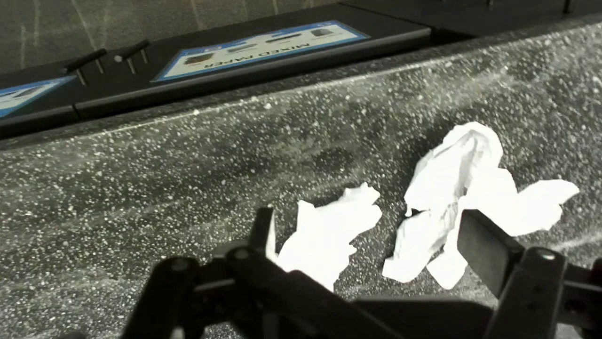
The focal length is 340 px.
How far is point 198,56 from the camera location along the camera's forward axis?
559mm

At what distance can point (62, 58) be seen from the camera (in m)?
1.010

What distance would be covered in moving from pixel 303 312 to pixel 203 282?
0.134 ft

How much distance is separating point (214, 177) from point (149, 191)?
0.181 feet

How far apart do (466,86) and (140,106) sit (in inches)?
14.72

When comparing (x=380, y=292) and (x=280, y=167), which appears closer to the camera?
(x=280, y=167)

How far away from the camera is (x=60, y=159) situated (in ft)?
0.870

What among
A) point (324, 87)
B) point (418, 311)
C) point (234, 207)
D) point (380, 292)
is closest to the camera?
point (418, 311)

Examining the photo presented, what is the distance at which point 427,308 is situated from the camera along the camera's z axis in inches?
3.65

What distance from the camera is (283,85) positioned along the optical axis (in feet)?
0.895

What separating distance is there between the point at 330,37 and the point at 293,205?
0.958ft

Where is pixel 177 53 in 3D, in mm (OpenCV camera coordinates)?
(-229, -216, 633)

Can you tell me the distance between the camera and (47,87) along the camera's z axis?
55.6 cm

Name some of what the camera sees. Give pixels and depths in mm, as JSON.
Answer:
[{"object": "larger crumpled paper scrap", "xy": [445, 202], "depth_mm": 310}, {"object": "speckled counter", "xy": [164, 174], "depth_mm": 284}, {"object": "smaller paper scrap", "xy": [329, 233], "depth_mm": 324}]

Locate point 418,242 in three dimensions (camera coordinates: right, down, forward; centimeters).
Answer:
(11.1, 6.8, 32.8)

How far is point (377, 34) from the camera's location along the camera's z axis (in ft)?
1.508

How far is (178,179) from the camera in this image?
0.946ft

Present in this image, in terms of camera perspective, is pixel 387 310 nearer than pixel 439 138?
Yes
